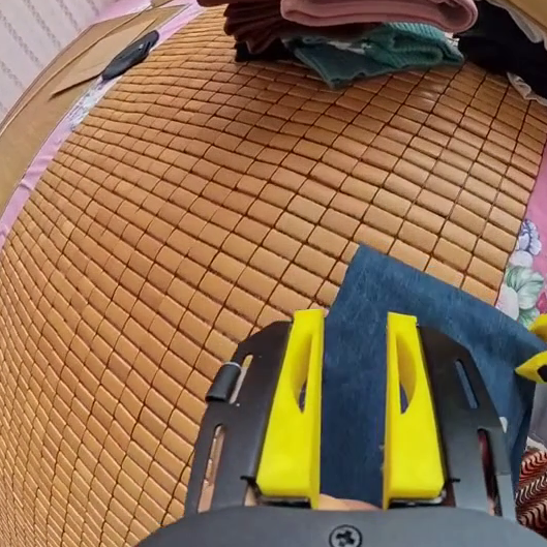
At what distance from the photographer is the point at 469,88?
317 millimetres

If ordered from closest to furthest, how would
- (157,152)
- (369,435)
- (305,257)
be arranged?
(369,435)
(305,257)
(157,152)

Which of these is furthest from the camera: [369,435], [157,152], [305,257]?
[157,152]

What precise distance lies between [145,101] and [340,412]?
593 mm

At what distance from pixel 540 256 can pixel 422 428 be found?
0.310m

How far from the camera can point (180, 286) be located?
0.328 metres

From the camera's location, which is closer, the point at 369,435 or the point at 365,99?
the point at 369,435

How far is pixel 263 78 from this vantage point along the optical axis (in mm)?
416

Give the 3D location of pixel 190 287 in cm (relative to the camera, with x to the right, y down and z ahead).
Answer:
(-9.1, 1.4, 32.3)

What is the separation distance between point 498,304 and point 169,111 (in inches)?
21.61

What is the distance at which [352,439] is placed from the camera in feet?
0.690

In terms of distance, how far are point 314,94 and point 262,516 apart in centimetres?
44.4

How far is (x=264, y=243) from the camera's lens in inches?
12.31

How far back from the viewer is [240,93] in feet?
1.355

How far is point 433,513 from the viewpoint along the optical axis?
0.124 feet

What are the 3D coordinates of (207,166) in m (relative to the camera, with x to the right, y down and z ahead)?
(-0.090, -0.137, 0.376)

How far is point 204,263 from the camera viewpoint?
32.7 cm

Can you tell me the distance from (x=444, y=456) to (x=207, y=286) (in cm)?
28.6

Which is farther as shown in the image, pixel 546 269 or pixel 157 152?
pixel 157 152

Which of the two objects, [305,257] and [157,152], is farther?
[157,152]

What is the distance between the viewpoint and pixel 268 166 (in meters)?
0.346

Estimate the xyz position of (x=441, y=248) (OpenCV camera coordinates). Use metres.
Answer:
(0.165, -0.029, 0.260)

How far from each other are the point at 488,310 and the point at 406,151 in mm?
207
